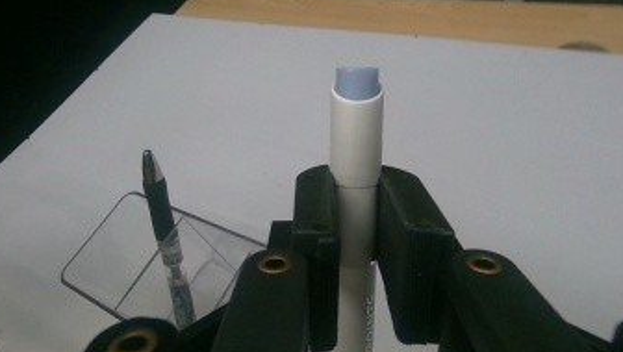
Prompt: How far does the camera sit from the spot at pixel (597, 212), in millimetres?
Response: 267

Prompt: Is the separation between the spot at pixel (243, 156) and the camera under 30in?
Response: Yes.

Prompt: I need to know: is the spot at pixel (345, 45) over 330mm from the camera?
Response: Yes.

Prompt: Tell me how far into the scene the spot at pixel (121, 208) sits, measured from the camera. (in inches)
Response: 9.3

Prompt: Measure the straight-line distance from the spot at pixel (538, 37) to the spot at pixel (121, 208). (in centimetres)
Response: 40.7

